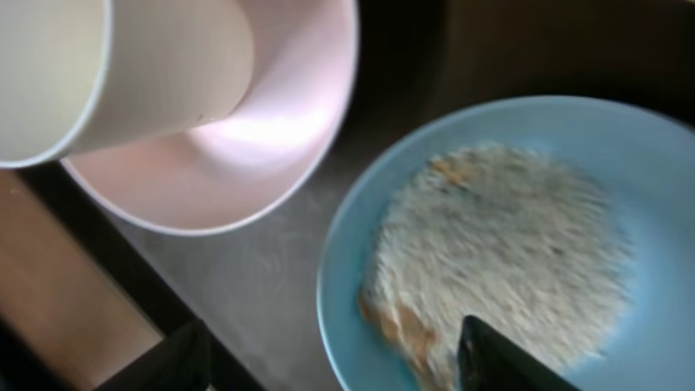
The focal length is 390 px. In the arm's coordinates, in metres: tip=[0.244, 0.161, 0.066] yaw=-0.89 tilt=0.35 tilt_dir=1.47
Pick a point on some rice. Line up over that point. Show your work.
Rice: at (501, 246)
Spot straight below the gripper: (373, 257)
Error right in the picture ≈ 0.051 m
Error up in the picture ≈ 0.009 m
Picture right, in the arm's axes = (cos(yaw), sin(yaw)) = (cos(-0.89), sin(-0.89)) = (0.629, -0.777)
Picture up, in the arm's axes = (-sin(yaw), cos(yaw)) = (0.777, 0.629)
Move = error right × picture right + error up × picture up = 0.051 × (0.629, -0.777) + 0.009 × (0.777, 0.629) = (0.039, -0.034) m
Goal = tip + move = (0.244, 0.161) + (0.039, -0.034) = (0.283, 0.127) m
Length of the move = √(0.039² + (-0.034)²) = 0.052 m
Lined up already (within 0.02 m)? 0.052 ≥ 0.02, so no
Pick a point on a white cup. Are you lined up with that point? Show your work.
White cup: at (138, 65)
Spot straight below the gripper: (373, 257)
Error right in the picture ≈ -0.046 m
Error up in the picture ≈ 0.068 m
Picture right, in the arm's axes = (cos(yaw), sin(yaw)) = (cos(-0.89), sin(-0.89)) = (0.629, -0.777)
Picture up, in the arm's axes = (-sin(yaw), cos(yaw)) = (0.777, 0.629)
Move = error right × picture right + error up × picture up = -0.046 × (0.629, -0.777) + 0.068 × (0.777, 0.629) = (0.024, 0.079) m
Goal = tip + move = (0.244, 0.161) + (0.024, 0.079) = (0.268, 0.240) m
Length of the move = √(0.024² + 0.079²) = 0.083 m
Lined up (within 0.02 m)? 0.083 ≥ 0.02, so no
